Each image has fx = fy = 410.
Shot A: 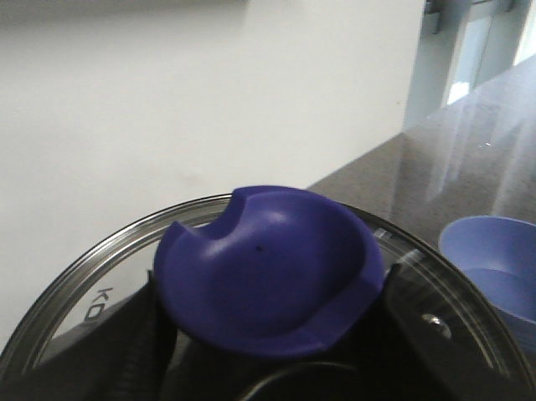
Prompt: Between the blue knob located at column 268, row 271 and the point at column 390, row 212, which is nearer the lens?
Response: blue knob located at column 268, row 271

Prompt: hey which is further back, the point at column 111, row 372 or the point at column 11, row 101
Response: point at column 11, row 101

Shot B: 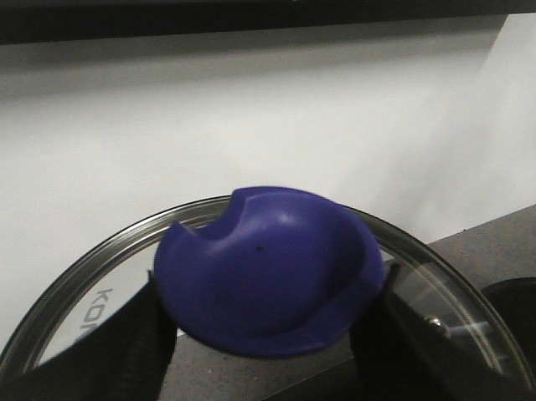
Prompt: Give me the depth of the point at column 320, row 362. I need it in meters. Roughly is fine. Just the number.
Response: 0.40

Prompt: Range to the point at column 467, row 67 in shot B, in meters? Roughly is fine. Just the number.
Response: 0.45

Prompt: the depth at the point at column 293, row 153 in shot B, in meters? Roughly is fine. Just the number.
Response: 0.39

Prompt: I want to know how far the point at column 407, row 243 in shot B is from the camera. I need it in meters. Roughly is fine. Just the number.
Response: 0.18

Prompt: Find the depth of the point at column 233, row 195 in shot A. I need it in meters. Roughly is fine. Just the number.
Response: 0.14

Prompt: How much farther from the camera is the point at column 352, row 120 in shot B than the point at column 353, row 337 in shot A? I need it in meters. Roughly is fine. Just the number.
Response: 0.29

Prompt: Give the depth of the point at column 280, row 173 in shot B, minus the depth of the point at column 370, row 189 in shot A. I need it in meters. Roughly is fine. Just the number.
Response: -0.21

